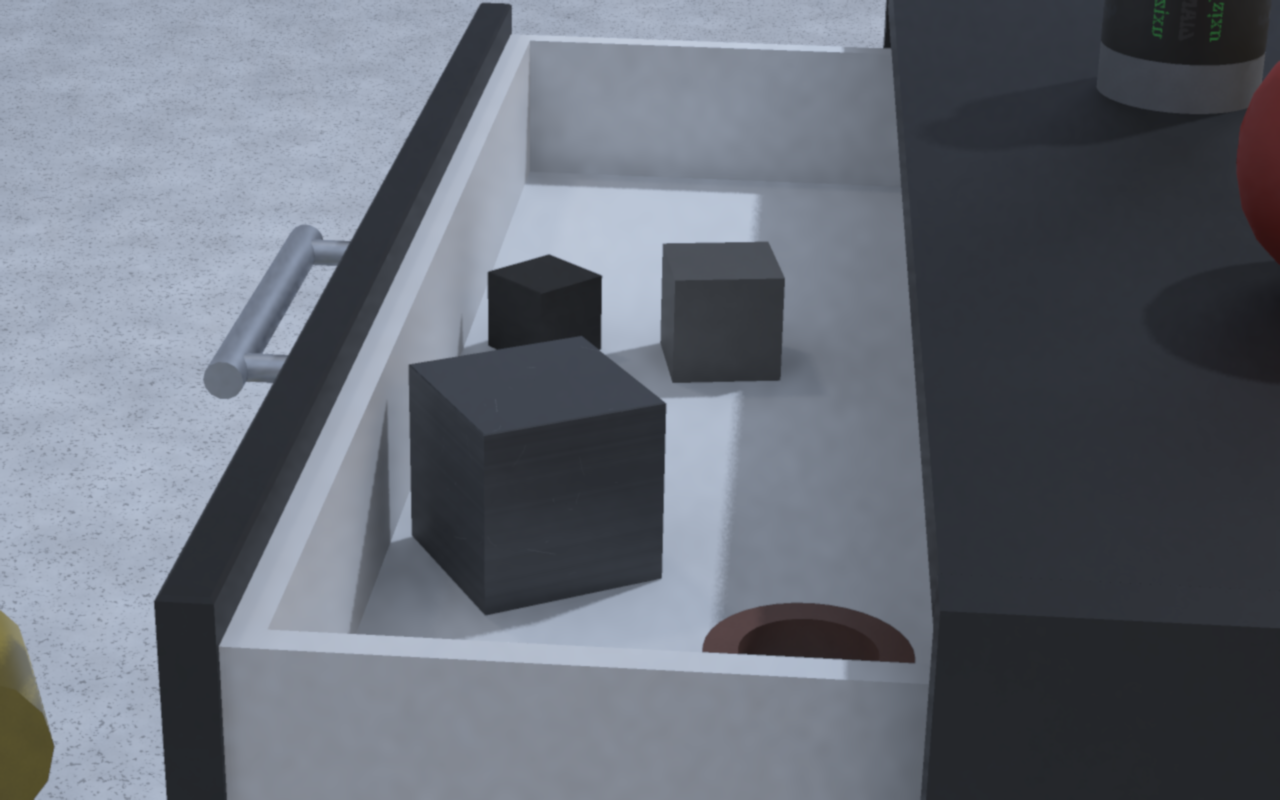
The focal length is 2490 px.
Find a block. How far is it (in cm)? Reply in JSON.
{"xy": [536, 473], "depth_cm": 60.7}
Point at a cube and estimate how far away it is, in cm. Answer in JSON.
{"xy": [721, 312], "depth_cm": 74.8}
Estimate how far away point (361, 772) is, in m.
0.50
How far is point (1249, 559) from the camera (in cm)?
47.4
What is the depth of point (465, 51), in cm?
86.5
